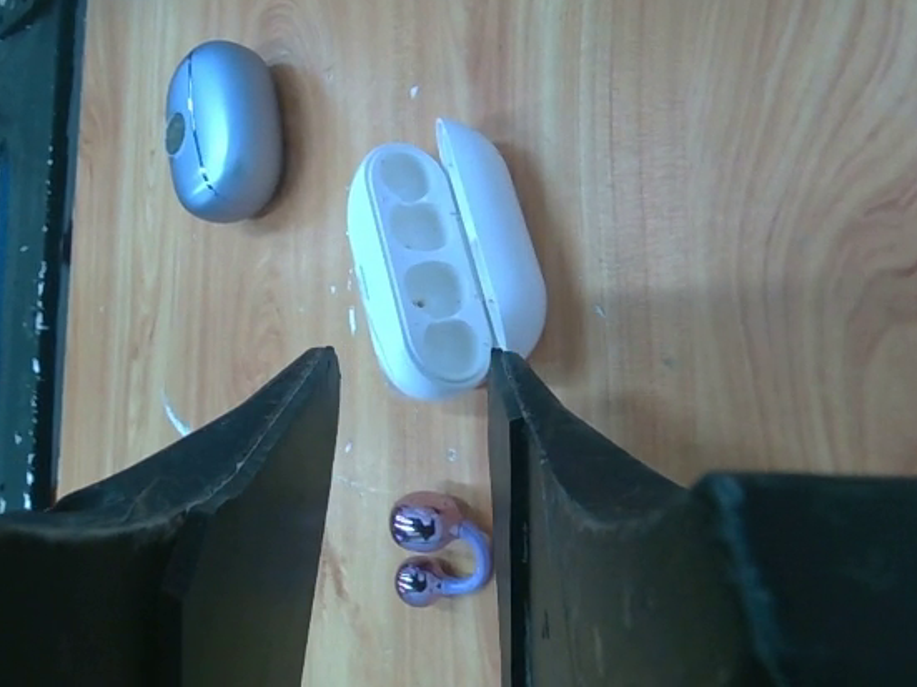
> How far off are the gripper fingertips from the white charging case @ (436, 230)? Tell me briefly.
It measures 39 millimetres.
